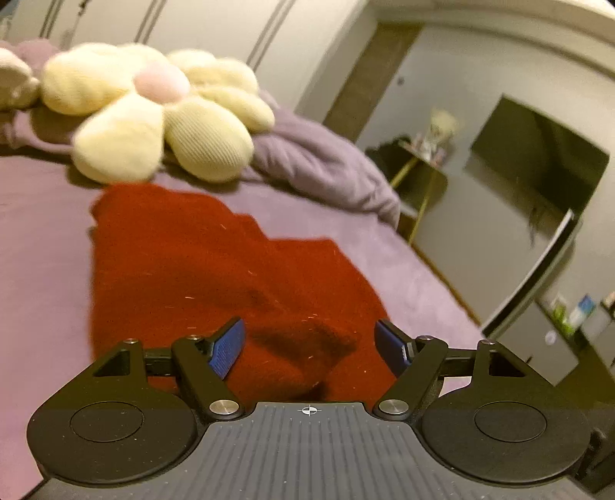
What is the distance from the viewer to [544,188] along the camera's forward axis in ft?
4.191

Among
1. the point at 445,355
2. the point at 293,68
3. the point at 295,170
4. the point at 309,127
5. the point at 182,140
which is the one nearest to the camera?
the point at 445,355

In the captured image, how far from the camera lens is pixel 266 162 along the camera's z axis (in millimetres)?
572

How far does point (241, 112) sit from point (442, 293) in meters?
0.559

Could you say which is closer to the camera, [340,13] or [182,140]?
[182,140]

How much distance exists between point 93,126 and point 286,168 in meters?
0.393

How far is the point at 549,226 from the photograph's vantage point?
132.3 cm

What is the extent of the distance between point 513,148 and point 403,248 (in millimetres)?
1555

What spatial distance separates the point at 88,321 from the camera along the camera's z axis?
7.61 inches

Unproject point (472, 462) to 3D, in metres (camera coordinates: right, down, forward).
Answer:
(0.033, 0.041, 0.038)

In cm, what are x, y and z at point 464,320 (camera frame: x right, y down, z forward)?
(31.4, 13.4, 50.3)

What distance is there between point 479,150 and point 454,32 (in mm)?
1495

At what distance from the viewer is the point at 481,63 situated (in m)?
1.722

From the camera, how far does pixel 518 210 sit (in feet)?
5.011

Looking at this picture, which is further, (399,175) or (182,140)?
(399,175)

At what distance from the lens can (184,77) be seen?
0.507 meters

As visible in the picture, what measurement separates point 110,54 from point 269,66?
5.142ft

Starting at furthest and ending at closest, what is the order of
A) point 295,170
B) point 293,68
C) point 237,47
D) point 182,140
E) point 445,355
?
point 293,68 → point 237,47 → point 295,170 → point 182,140 → point 445,355

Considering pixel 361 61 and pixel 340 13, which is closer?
pixel 340 13

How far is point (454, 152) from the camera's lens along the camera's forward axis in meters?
2.004

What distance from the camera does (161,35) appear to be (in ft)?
4.086

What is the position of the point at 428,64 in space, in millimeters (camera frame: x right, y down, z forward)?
(1207, -1891, 2246)

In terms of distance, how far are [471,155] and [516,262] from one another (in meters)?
0.887
